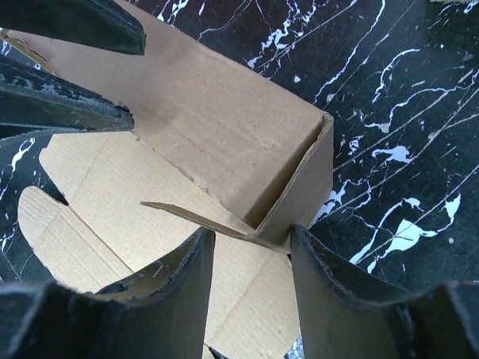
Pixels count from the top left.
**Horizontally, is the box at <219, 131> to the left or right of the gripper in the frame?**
left

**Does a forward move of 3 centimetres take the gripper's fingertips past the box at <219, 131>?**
yes

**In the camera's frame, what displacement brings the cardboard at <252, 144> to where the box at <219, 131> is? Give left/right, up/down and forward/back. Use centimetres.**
left 1.3 centimetres, up 0.6 centimetres, forward 0.4 centimetres

